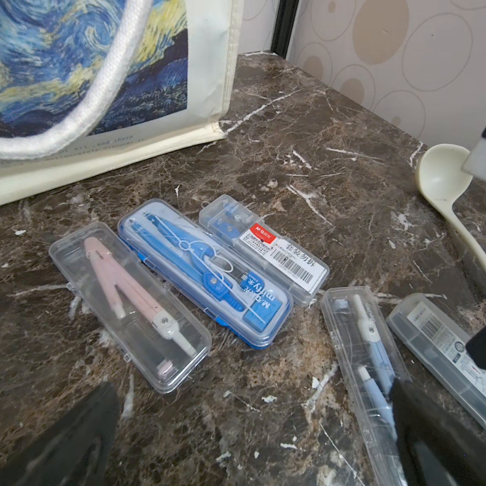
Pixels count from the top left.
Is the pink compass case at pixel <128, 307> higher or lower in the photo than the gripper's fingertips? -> Higher.
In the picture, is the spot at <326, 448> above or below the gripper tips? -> Below.
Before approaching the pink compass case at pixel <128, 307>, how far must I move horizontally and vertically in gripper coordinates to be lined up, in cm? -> 8.8 cm left / 3.7 cm down.
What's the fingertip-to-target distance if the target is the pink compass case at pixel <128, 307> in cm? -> Roughly 13.2 cm.
